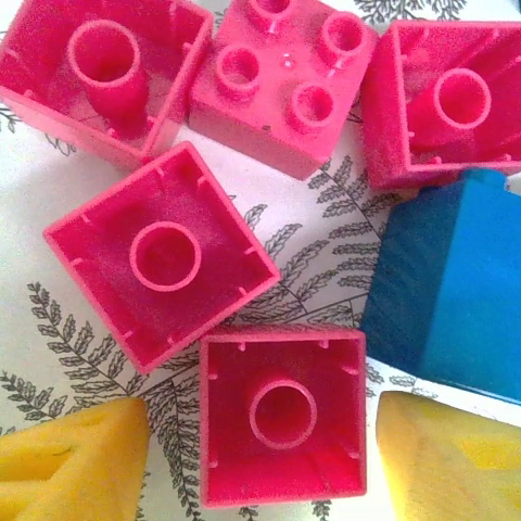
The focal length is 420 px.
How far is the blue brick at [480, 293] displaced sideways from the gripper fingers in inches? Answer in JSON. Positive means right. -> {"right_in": 1.6}
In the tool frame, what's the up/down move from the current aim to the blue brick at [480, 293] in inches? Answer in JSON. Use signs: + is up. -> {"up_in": 1.3}
